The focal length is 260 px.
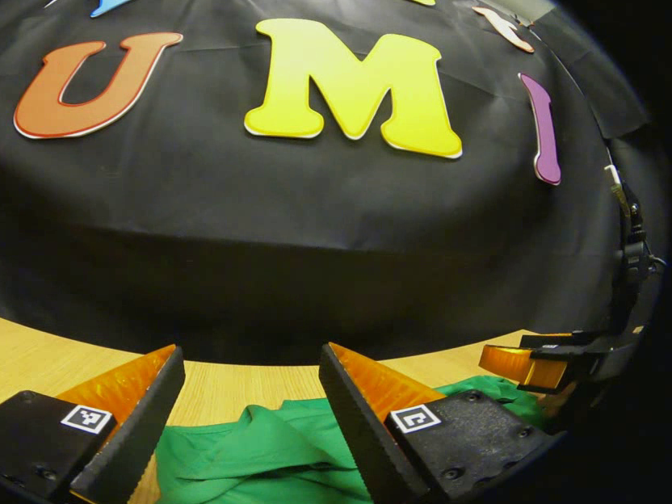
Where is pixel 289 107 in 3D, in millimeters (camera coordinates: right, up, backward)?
(-48, 219, -295)

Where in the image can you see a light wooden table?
(14, 358)

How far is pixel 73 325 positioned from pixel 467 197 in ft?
2.152

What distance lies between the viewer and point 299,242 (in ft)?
1.003

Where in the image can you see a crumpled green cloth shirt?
[264,464]

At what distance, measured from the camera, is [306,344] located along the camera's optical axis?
13.54 inches

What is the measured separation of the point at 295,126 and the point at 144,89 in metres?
0.237

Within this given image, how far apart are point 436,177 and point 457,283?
193 mm

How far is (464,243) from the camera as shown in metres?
0.392

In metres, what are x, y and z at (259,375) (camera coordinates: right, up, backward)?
(-0.086, -0.177, -0.282)

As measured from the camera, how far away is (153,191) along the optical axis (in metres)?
0.246

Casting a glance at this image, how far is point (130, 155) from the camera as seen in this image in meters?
0.230

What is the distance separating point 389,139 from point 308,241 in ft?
0.662

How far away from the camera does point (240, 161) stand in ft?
0.925

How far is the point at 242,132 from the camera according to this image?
0.283 m

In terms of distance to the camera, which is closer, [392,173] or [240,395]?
[240,395]

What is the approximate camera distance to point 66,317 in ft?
0.700

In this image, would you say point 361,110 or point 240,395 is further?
point 361,110
